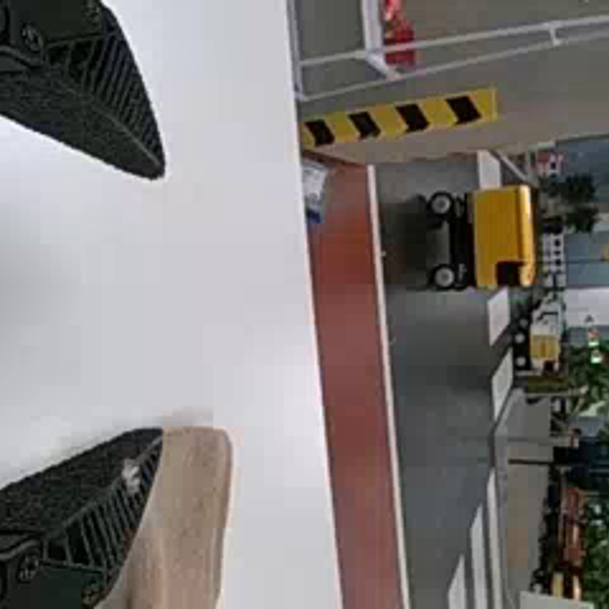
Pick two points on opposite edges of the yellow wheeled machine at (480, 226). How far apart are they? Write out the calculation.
Physical size ≈ 70.0 cm
Endpoints: (479, 192), (483, 289)
Size in pixels = √((483 − 479)² + (289 − 192)²) = 97 px
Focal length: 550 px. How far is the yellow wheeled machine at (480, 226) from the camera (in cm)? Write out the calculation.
Distance from the camera = focal length × physical size / size in pixels = 550 × 70.0 / 97 = 396.9 cm
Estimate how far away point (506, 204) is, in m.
3.920
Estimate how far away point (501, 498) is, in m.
6.777
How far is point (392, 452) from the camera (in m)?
3.248
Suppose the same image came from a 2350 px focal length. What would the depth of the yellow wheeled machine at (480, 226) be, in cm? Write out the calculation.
Distance from the camera = focal length × physical size / size in pixels = 2350 × 70.0 / 97 = 1695.9 cm
